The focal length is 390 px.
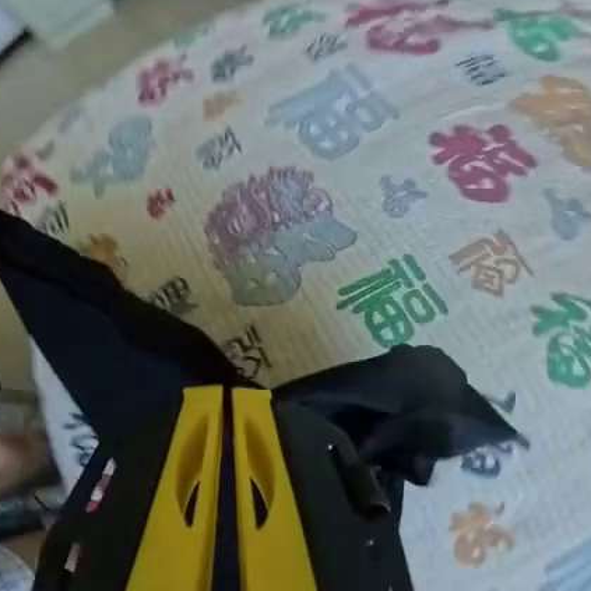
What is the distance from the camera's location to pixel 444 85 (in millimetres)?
517

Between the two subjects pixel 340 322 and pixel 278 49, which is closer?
pixel 340 322

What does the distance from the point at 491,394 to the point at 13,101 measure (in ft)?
7.934

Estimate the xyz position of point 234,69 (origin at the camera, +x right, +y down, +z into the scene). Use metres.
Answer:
(-0.086, -0.379, 0.611)

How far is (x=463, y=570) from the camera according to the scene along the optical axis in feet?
1.032

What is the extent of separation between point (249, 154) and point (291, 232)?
14.3 cm

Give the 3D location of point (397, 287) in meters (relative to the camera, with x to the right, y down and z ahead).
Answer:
(0.111, -0.012, 0.432)

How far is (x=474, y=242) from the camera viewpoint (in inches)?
17.03

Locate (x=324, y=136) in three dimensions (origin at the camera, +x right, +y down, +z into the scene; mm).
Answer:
(43, -214, 522)

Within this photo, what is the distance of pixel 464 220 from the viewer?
0.444 meters

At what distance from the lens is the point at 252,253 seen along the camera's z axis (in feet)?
1.584

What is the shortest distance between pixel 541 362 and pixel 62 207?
2.341 feet

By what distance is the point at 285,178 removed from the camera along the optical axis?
51.0cm

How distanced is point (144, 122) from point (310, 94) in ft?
0.900

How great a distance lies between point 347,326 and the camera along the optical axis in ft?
1.404

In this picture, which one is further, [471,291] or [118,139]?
[118,139]

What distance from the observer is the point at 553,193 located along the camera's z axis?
1.431ft

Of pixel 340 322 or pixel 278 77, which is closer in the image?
pixel 340 322

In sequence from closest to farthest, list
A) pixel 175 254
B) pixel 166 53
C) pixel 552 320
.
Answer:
1. pixel 552 320
2. pixel 175 254
3. pixel 166 53

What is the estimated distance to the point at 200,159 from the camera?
55.4 cm

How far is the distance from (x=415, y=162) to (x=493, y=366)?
25.8 centimetres

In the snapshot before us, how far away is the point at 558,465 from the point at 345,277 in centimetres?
30.3

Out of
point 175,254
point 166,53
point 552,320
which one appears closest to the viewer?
point 552,320
